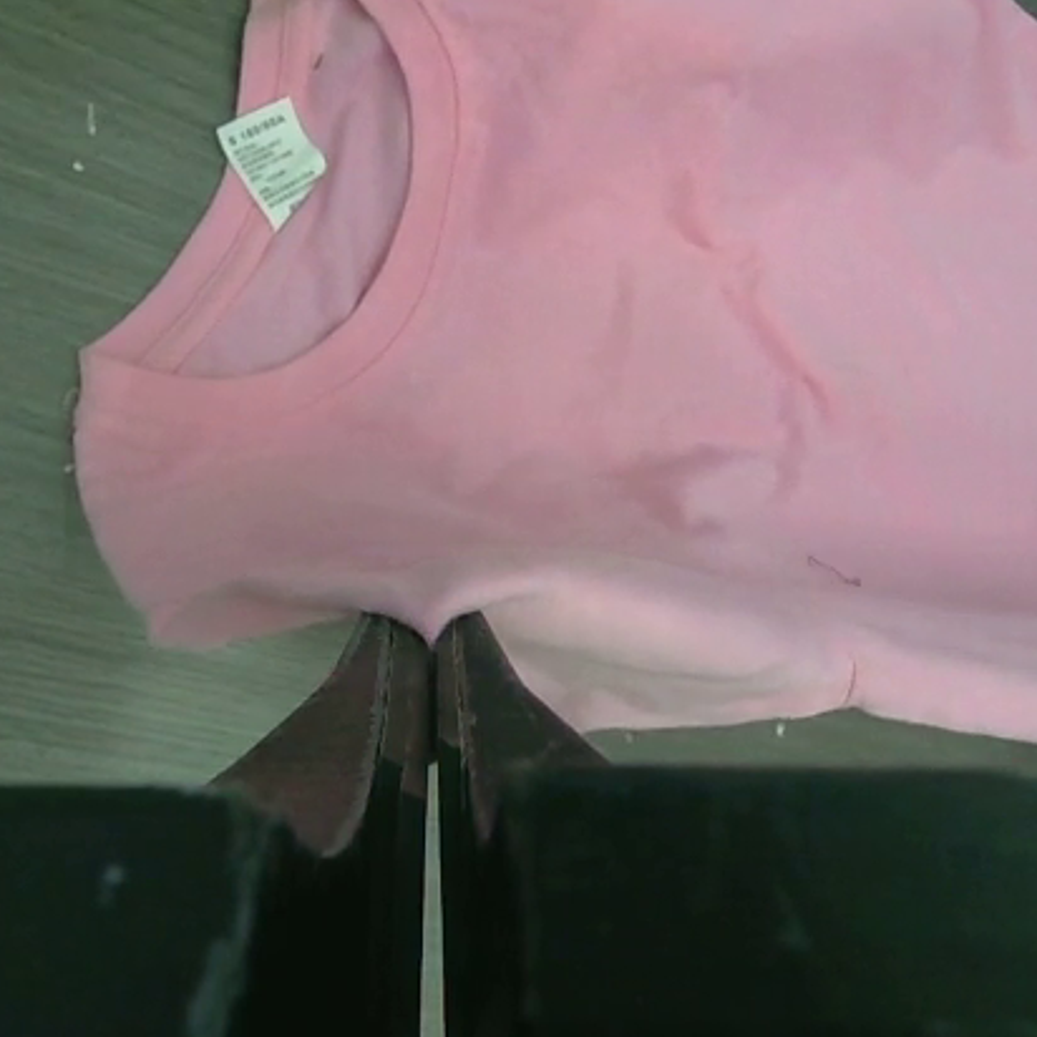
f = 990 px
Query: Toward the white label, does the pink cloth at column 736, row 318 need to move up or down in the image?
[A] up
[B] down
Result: A
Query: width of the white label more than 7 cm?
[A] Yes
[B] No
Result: B
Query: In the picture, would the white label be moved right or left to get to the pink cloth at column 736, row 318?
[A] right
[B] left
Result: A
